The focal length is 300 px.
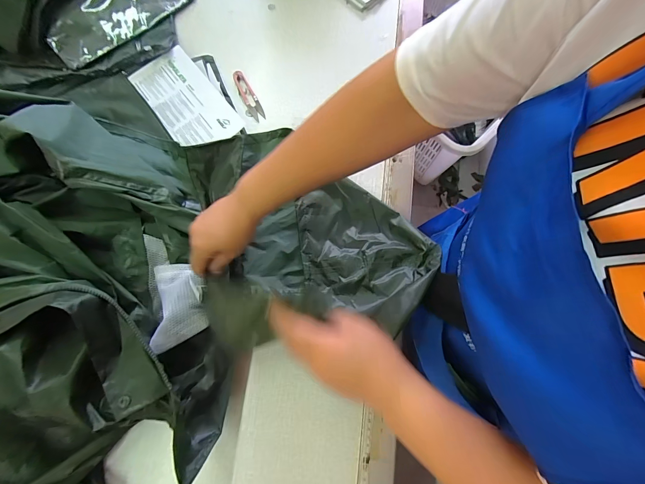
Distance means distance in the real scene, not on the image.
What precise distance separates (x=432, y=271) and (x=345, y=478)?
0.972 ft

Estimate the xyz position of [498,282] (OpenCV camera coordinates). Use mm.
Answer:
(115, 27, 195)

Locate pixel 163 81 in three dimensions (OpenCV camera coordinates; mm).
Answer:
(-267, -268, 501)

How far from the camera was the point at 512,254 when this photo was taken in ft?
0.619

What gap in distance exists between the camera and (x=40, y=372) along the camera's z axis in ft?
1.055

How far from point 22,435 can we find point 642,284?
56.4 cm

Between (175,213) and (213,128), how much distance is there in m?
0.159

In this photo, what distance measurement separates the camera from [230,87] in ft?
1.763

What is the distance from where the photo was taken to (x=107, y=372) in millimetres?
342

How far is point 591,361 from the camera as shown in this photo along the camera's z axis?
15.1 cm

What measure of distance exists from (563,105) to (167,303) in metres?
0.427

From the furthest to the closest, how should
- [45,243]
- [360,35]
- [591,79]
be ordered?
[360,35] → [45,243] → [591,79]

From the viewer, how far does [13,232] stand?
14.39 inches

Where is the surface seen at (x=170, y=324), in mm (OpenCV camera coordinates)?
(-186, 101, 366)

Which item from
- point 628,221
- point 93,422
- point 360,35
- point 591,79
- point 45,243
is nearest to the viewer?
point 628,221

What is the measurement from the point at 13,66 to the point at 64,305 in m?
0.493

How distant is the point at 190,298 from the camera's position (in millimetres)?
397

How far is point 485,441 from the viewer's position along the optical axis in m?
0.236

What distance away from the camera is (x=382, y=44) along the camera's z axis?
580 millimetres

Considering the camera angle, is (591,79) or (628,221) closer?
(628,221)

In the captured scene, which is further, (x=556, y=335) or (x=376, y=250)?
(x=376, y=250)

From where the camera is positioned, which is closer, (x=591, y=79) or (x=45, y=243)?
(x=591, y=79)

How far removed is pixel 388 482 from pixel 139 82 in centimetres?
70.8
